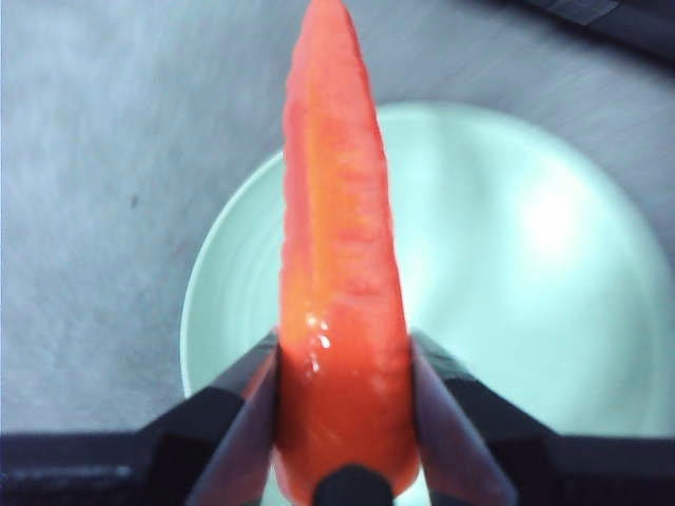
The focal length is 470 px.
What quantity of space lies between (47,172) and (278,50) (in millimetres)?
161

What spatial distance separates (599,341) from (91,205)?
0.278m

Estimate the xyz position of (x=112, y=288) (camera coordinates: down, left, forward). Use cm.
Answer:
(2.0, 12.8, 26.2)

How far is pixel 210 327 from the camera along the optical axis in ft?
0.789

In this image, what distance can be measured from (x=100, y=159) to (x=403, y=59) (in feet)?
0.624

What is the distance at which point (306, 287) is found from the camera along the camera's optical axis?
0.378 feet

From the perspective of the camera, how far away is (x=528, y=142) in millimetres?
240

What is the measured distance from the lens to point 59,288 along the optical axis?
26.8 centimetres

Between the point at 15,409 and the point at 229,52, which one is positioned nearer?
the point at 15,409

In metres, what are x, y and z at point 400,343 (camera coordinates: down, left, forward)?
(0.022, -0.013, 0.112)

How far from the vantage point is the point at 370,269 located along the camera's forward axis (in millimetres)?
116

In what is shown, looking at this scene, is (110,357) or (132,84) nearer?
(110,357)

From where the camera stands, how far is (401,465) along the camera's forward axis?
10.5cm

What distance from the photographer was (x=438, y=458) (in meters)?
0.093

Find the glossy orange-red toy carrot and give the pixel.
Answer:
(340, 284)

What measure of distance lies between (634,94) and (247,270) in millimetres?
217

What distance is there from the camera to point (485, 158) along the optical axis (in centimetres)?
24.3

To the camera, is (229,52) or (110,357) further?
(229,52)
